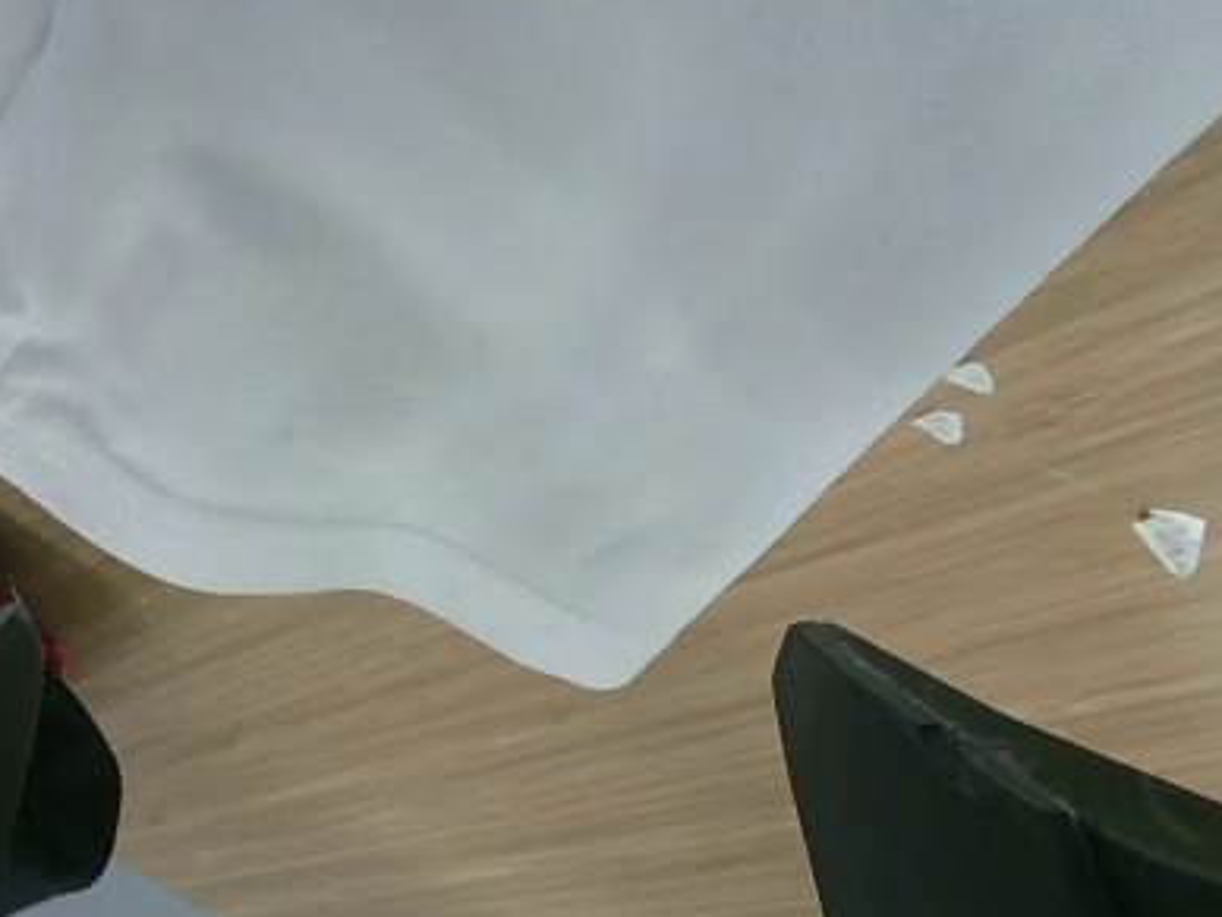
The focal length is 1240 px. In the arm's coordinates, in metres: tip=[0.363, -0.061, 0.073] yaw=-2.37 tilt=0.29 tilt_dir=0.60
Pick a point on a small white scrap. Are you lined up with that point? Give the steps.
Small white scrap: at (1170, 534)
Going straight down, the gripper lands at: (535, 313)
Gap right in the image: about 0.101 m
Gap up in the image: about -0.020 m
Image right, in the arm's axes = (cos(yaw), sin(yaw)) = (cos(-2.37), sin(-2.37)) = (-0.717, -0.697)
Image up, in the arm's axes = (-sin(yaw), cos(yaw)) = (0.697, -0.717)
Move = gap right * image right + gap up * image up = 0.101 * (-0.717, -0.697) + (-0.020) * (0.697, -0.717) = (-0.086, -0.056) m
Goal = tip + move = (0.363, -0.061) + (-0.086, -0.056) = (0.277, -0.117) m
Length of the move = sqrt((-0.086)^2 + (-0.056)^2) = 0.103 m
Lined up (within 0.02 m)? 0.103 >= 0.02, so no
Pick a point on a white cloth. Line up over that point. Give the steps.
White cloth: at (439, 181)
Going straight down, the gripper lands at: (535, 313)
Gap right in the image: about -0.015 m
Gap up in the image: about 0.020 m
Image right, in the arm's axes = (cos(yaw), sin(yaw)) = (cos(-2.37), sin(-2.37)) = (-0.717, -0.697)
Image up, in the arm's axes = (-sin(yaw), cos(yaw)) = (0.697, -0.717)
Move = gap right * image right + gap up * image up = -0.015 * (-0.717, -0.697) + 0.020 * (0.697, -0.717) = (0.025, -0.004) m
Goal = tip + move = (0.363, -0.061) + (0.025, -0.004) = (0.388, -0.065) m
Length of the move = sqrt(0.025^2 + (-0.004)^2) = 0.025 m
Lined up before the move (within 0.02 m)? 0.025 >= 0.02, so no
